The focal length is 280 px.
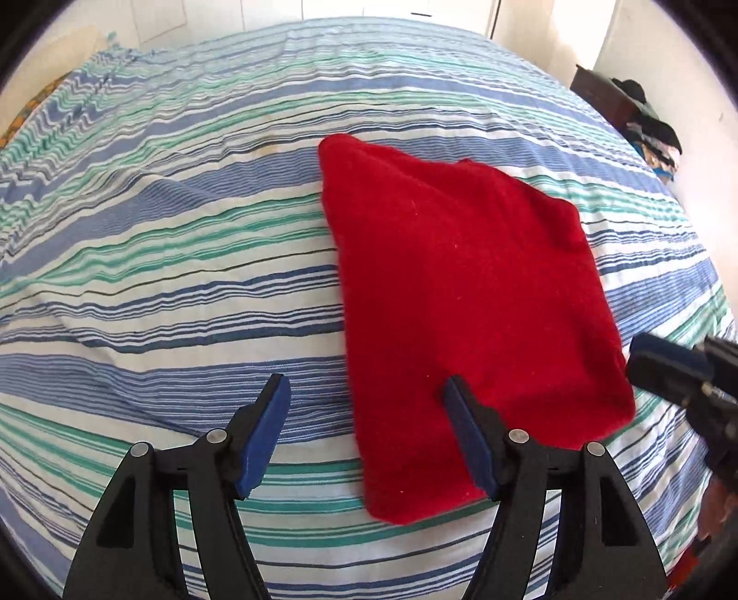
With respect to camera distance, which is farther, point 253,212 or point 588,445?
point 253,212

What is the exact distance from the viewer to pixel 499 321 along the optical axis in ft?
0.453

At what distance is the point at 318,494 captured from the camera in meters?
0.117

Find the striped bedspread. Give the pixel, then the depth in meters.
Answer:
[185,277], 0.170 meters

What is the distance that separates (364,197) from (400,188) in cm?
2.5

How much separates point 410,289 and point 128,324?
0.641ft

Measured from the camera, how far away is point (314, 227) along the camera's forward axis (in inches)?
7.54

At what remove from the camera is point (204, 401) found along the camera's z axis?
13.5 centimetres

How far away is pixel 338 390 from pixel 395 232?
0.090 m

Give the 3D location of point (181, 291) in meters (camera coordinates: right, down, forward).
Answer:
(-0.125, -0.010, 0.165)

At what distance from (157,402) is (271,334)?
0.087 m

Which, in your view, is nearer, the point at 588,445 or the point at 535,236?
the point at 588,445

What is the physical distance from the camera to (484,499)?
0.115 metres

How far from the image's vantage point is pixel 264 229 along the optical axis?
0.189m

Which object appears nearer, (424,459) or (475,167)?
(424,459)

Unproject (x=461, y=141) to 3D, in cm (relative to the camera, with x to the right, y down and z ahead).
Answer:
(10.2, -17.4, 25.2)

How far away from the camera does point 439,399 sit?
0.122 meters

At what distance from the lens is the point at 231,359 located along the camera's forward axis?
148 mm

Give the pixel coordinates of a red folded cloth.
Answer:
(465, 301)
